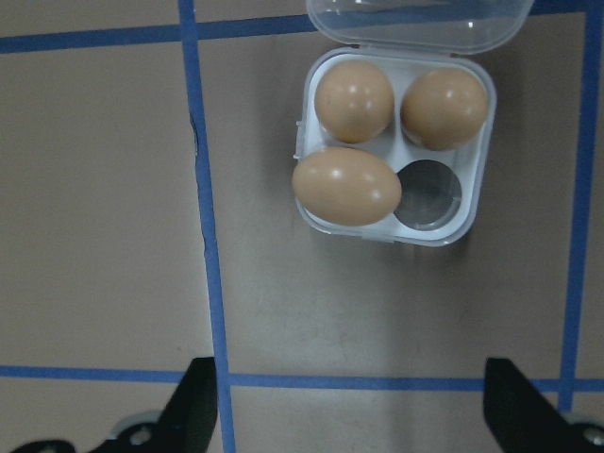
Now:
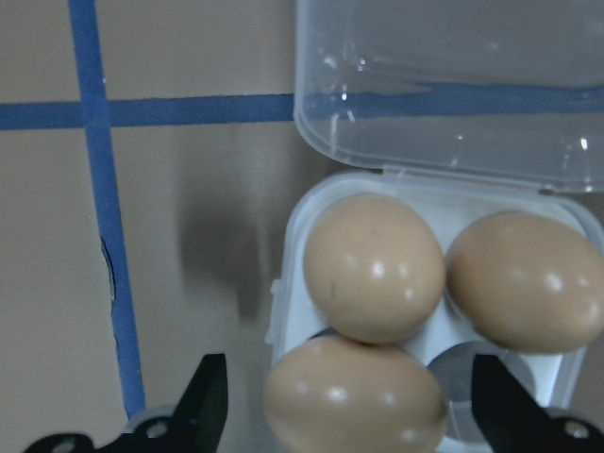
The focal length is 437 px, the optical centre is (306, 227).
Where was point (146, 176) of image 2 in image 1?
[219, 72]
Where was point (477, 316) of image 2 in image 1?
[413, 126]
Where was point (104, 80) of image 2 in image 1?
[194, 10]
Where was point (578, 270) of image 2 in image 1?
[465, 88]
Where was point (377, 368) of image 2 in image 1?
[355, 156]
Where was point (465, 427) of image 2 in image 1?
[420, 224]
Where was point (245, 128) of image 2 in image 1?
[280, 37]
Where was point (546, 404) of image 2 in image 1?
[469, 201]
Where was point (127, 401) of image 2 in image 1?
[204, 227]
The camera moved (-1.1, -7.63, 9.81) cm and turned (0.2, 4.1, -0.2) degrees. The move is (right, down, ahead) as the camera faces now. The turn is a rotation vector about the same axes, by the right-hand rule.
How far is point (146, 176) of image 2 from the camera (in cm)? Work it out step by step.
In image 1: (219, 72)
Lens distortion: small
Corrected for the turn = (219, 72) rotated by (-0.2, -4.1, 0.2) degrees = (187, 71)
Shift in y = 71 - 176 = -105 px
Pixels from centre = 71 - 227 = -156 px
Depth = (focal length × move down - pixels from centre × move ahead) / shift = (437 × (-7.63) - (-156) × 9.81) / (-105) = (-3334.31 - (-1530.36)) / (-105) = -1803.95 / (-105) = 17.2 cm
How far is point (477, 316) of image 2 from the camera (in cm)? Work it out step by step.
In image 1: (413, 126)
Lens distortion: small
Corrected for the turn = (413, 126) rotated by (-0.2, -4.1, 0.2) degrees = (381, 129)
Shift in y = 129 - 316 = -187 px
Pixels from centre = 129 - 227 = -98 px
Depth = (focal length × move down - pixels from centre × move ahead) / shift = (437 × (-7.63) - (-98) × 9.81) / (-187) = (-3334.31 - (-961.38)) / (-187) = -2372.93 / (-187) = 12.7 cm
